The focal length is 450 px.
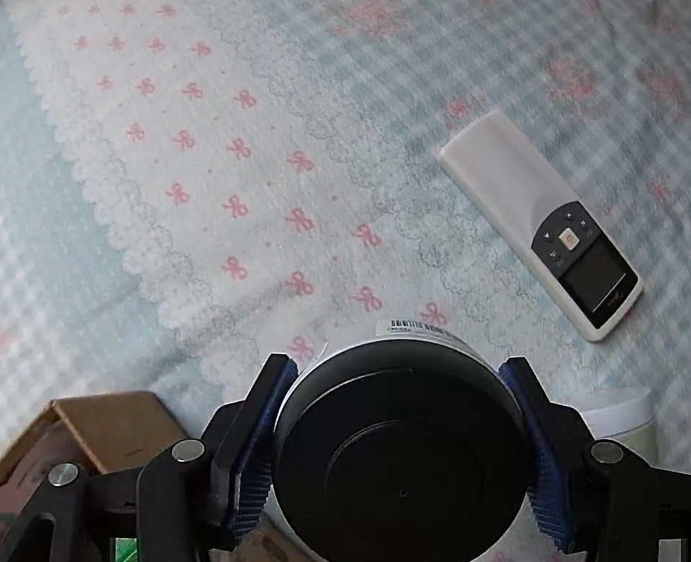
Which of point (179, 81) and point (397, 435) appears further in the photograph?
point (179, 81)

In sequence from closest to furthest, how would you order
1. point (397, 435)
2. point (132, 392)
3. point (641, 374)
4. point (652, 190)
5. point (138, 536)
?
point (138, 536) → point (397, 435) → point (132, 392) → point (641, 374) → point (652, 190)

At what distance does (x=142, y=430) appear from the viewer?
199mm

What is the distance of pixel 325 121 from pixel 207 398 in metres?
0.19

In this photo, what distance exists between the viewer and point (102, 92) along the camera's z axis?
28.1 centimetres

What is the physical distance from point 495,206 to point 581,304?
8.0cm

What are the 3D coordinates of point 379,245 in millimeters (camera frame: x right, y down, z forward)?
(20, -21, 264)

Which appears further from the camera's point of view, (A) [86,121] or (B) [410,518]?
(A) [86,121]

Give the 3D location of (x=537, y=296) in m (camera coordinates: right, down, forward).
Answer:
(0.118, 0.011, 0.260)

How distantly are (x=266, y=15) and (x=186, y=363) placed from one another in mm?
250

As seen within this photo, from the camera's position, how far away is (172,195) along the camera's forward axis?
267 millimetres

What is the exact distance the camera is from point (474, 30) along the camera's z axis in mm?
286

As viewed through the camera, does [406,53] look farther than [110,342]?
Yes

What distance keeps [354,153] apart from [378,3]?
131mm

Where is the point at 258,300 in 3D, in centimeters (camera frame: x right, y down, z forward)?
(-5.1, 1.2, 25.9)

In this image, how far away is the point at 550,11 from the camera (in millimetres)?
291

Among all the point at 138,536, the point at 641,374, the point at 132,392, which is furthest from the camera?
the point at 641,374

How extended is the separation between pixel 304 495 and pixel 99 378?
220 millimetres

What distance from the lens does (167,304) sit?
257 millimetres

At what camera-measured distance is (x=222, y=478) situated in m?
0.07

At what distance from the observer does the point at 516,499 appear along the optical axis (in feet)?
0.27

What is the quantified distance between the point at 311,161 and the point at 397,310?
0.343 ft

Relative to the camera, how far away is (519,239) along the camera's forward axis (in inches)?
9.81
